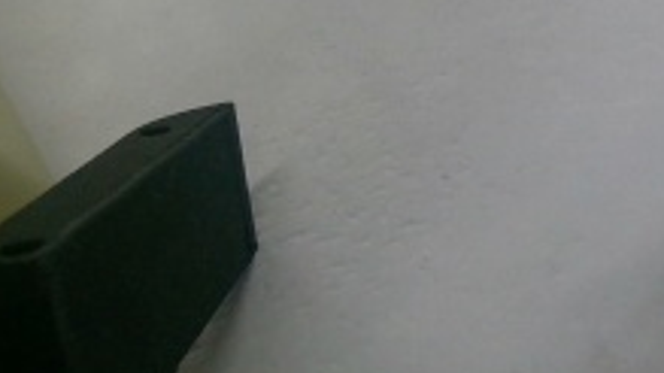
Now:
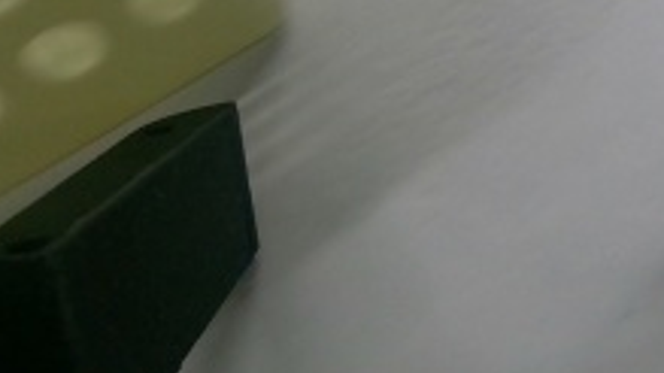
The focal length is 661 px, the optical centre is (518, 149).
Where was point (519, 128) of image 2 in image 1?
[347, 337]
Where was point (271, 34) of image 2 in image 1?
hidden
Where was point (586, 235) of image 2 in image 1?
out of view
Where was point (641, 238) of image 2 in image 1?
out of view
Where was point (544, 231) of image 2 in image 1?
out of view
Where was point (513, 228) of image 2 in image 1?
out of view
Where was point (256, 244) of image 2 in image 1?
on the gripper
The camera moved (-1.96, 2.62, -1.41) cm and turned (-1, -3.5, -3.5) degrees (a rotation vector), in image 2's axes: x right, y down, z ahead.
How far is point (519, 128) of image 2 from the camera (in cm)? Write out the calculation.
Same point in image 1: (347, 337)
Lens distortion: small
Corrected for the turn = (347, 337) rotated by (1, 3.5, 3.5) degrees = (380, 313)
Parallax in y = 313 - 128 = 185 px
Pixels from centre = 313 - 149 = 164 px
Depth = (focal length * move down - pixels from centre * move ahead) / parallax = (661 * 2.62 - 164 * (-1.41)) / 185 = (1731.82 - (-231.24)) / 185 = 1963.06 / 185 = 10.6 cm
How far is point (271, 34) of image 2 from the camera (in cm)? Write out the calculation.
Same point in image 1: hidden, so can't triangulate
Depth by eye ≈ 11.4 cm
